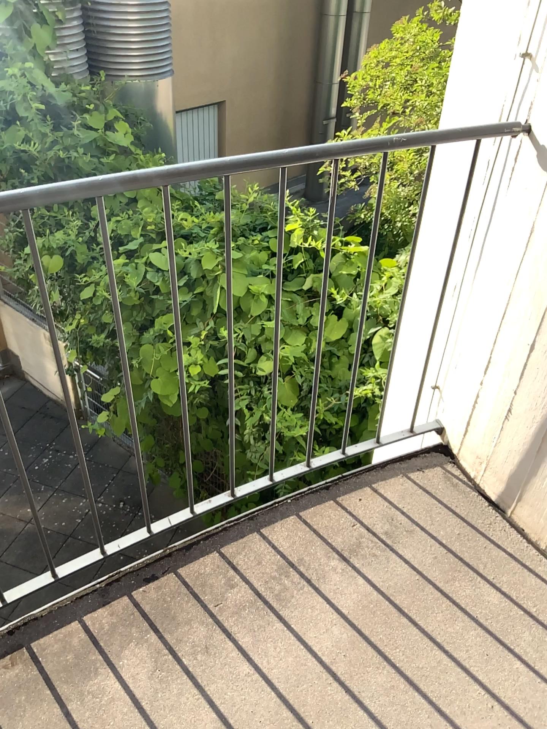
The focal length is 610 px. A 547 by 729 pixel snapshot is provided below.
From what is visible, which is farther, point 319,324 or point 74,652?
point 319,324

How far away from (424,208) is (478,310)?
494 mm

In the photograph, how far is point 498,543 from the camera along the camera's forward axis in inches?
67.8

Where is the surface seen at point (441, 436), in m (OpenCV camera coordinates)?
(0.56, 0.25, 2.04)

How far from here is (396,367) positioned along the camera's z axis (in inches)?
92.2

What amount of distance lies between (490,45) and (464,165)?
30 centimetres

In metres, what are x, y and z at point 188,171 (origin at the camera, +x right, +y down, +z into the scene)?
(-0.16, -0.36, 1.15)

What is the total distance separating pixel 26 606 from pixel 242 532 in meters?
0.58

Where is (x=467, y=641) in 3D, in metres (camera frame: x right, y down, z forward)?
(0.47, 0.68, 1.50)

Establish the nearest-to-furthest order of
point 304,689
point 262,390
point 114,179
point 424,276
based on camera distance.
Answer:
point 114,179, point 304,689, point 424,276, point 262,390

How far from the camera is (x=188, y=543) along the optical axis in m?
1.68

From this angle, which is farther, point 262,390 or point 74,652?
point 262,390

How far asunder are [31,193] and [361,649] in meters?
1.24

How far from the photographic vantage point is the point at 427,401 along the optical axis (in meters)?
2.14

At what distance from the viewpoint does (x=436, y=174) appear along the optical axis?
6.45ft

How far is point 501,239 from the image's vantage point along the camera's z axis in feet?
5.26

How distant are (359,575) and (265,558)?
26 centimetres

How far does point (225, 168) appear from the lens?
1.18 metres

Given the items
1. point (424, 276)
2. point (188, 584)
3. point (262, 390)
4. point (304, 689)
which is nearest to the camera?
point (304, 689)

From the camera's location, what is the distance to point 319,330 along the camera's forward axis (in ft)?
7.00

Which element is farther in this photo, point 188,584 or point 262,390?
point 262,390

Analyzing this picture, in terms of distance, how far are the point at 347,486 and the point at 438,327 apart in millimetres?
606

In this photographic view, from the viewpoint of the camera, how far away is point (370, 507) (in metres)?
1.81
